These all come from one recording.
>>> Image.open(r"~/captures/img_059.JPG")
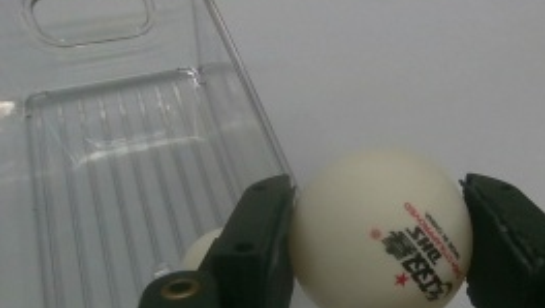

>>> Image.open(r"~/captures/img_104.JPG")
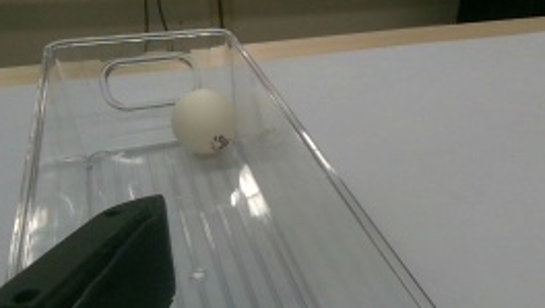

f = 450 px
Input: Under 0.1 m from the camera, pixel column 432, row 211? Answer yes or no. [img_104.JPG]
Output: No
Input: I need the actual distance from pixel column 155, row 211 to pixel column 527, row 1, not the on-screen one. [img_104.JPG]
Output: 1.390 m
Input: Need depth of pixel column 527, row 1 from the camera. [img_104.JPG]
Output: 1.186 m
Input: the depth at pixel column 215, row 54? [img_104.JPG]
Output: 0.289 m
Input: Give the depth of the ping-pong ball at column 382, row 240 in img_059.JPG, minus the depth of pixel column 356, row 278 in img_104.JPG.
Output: -0.144 m
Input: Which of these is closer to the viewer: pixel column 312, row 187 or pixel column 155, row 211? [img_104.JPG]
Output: Pixel column 155, row 211
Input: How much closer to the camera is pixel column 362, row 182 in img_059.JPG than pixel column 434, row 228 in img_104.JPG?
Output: 0.167 m
